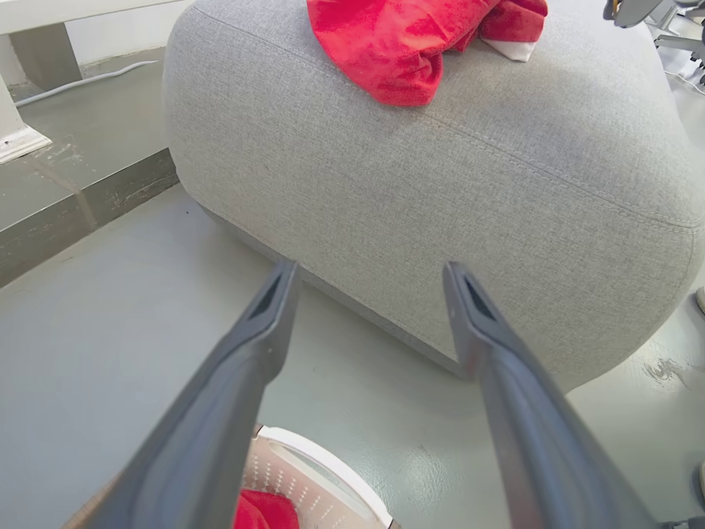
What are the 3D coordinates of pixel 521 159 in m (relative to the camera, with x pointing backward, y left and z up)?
(-0.259, -0.125, 0.078)

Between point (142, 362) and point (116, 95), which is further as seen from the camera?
point (116, 95)

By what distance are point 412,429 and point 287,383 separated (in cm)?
16.0

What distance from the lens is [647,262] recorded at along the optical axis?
25.0cm

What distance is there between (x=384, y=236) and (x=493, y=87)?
0.15 m

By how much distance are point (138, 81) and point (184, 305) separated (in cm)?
48.6

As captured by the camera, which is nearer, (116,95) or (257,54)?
(257,54)

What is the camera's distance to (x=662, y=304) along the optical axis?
0.27m

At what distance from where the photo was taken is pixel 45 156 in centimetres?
49.0

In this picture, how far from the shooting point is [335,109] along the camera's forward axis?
0.29m

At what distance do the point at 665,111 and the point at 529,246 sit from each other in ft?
0.69

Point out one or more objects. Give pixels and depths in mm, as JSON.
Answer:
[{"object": "raised step", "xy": [1, 257], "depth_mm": 415}]

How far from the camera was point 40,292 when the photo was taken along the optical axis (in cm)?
44.1

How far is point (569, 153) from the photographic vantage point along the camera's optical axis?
255mm

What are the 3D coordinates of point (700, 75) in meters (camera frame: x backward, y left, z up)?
(-2.115, -2.254, 1.223)

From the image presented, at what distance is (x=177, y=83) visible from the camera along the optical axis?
1.159 feet

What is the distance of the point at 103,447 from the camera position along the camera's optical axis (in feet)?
1.17

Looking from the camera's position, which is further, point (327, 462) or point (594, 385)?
point (594, 385)
